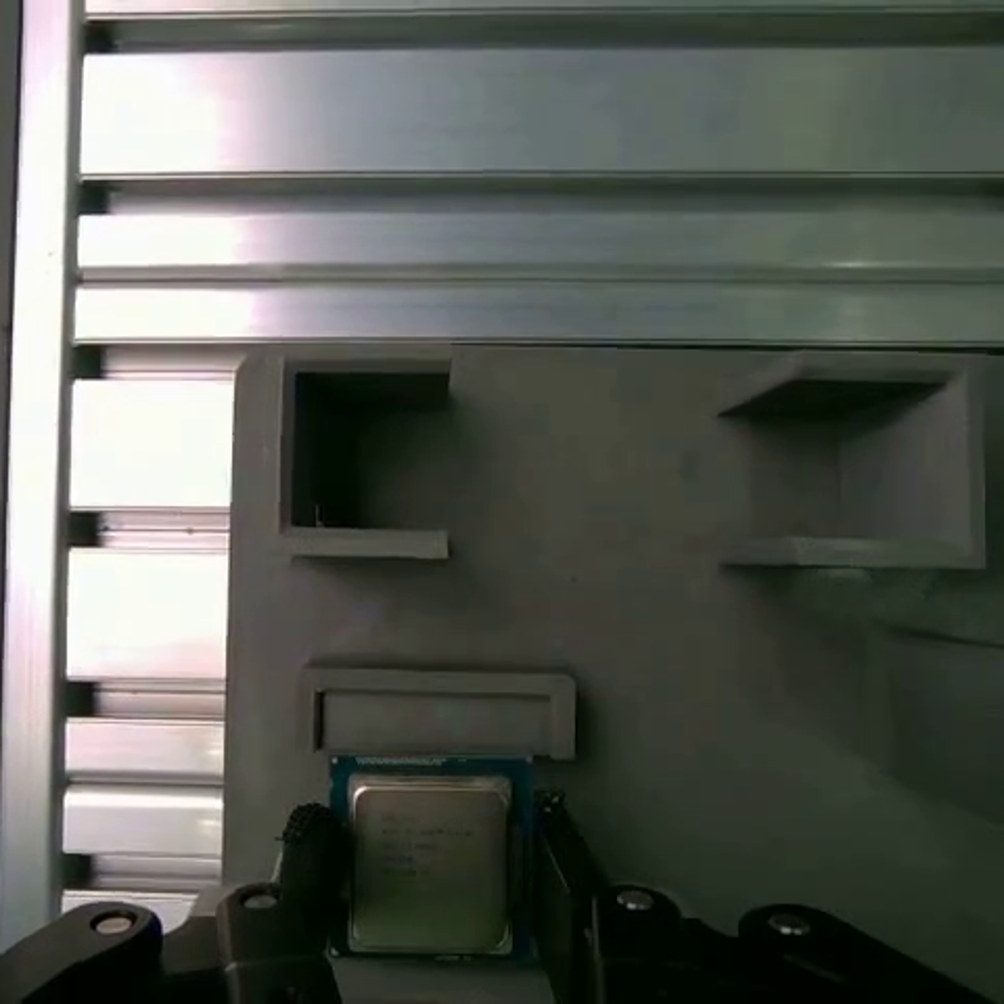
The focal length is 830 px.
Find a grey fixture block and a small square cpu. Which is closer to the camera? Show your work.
Grey fixture block: pixel (864, 440), depth ~ 17.1 cm
Small square cpu: pixel (436, 825), depth ~ 14.5 cm
Depths: 14.5 < 17.1
Answer: small square cpu
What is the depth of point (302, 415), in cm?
15.7
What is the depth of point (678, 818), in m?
0.180
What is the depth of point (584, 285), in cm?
19.3
